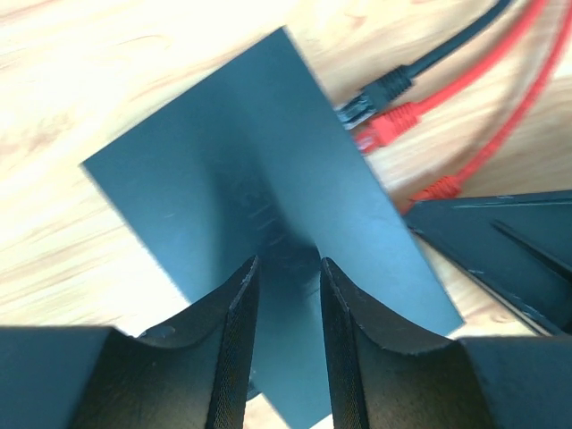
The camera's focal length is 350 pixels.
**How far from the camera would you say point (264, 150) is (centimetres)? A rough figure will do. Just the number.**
15

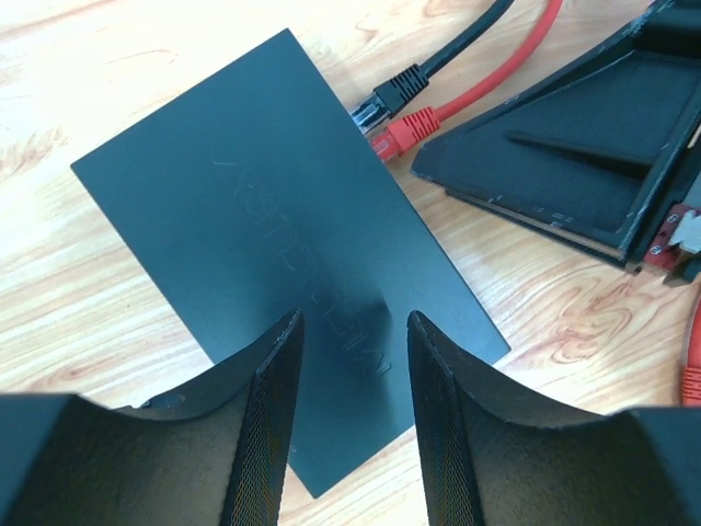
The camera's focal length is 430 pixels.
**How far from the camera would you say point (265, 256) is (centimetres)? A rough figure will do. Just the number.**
16

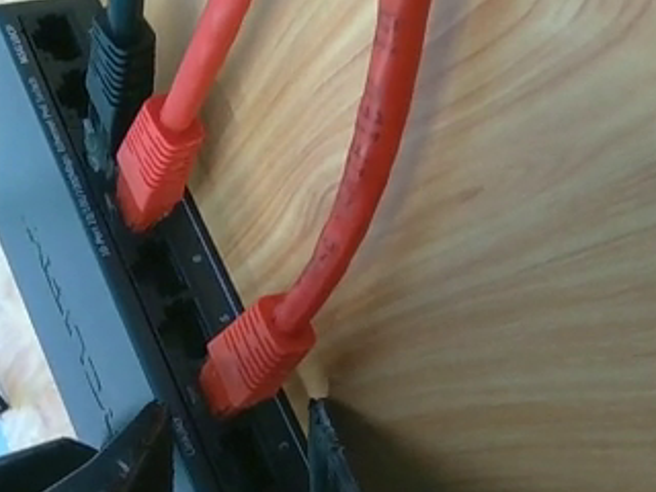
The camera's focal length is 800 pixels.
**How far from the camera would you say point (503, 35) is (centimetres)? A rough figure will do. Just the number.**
9

